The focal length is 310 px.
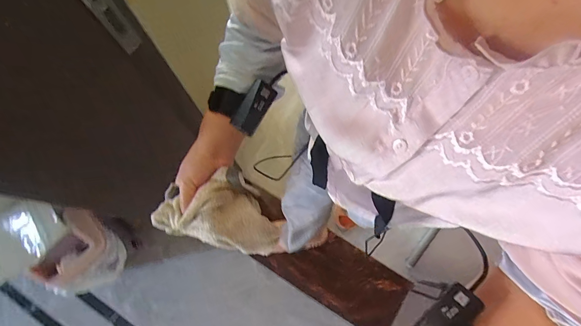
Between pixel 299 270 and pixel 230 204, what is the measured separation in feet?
2.947

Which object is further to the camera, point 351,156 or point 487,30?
point 351,156

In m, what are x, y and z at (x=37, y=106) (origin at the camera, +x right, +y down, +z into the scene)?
(-0.446, -0.099, 0.547)

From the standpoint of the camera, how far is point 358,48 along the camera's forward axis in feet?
0.688

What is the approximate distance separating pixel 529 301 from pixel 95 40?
2.027ft

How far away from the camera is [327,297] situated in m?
1.211

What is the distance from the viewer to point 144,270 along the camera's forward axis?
1.190 metres

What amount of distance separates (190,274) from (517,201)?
4.032 feet

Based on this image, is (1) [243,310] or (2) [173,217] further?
(1) [243,310]

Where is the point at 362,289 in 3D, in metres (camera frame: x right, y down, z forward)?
(0.282, 0.494, 1.206)

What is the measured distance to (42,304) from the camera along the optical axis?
1.186 meters

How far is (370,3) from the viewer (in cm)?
19.1

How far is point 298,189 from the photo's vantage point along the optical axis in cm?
77.8

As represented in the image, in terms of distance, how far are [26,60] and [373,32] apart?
1.701ft

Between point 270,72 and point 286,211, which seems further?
point 286,211

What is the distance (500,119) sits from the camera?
194 mm

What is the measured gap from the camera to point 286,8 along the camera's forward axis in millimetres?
223

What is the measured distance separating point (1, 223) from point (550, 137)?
1.236 metres

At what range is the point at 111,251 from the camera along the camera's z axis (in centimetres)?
101.2

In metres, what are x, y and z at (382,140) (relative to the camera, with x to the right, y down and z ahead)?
(0.074, -0.018, 0.247)

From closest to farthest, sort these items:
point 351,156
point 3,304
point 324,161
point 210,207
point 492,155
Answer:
point 492,155
point 351,156
point 210,207
point 324,161
point 3,304

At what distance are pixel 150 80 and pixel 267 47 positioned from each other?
294 mm

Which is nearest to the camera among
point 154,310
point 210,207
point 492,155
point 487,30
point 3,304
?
point 487,30
